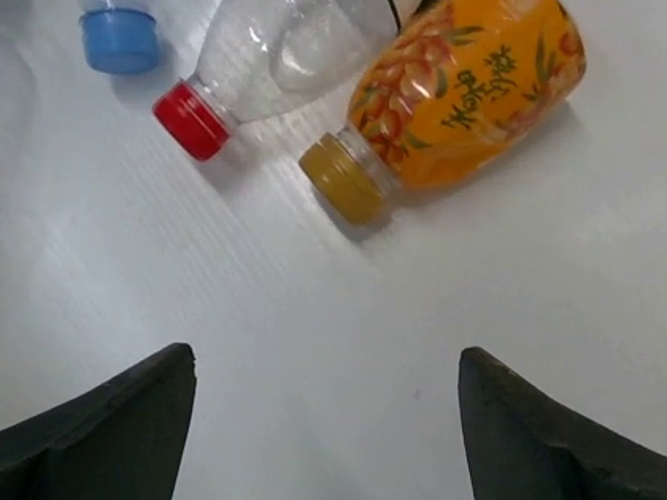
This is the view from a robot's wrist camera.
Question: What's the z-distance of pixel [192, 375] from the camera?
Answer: It's about 15 centimeters away.

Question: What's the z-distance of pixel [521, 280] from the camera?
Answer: It's about 28 centimeters away.

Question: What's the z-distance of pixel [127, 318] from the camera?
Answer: It's about 30 centimeters away.

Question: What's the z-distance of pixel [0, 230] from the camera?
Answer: It's about 31 centimeters away.

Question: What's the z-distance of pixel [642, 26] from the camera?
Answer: It's about 29 centimeters away.

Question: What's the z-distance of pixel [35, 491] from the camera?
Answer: It's about 7 centimeters away.

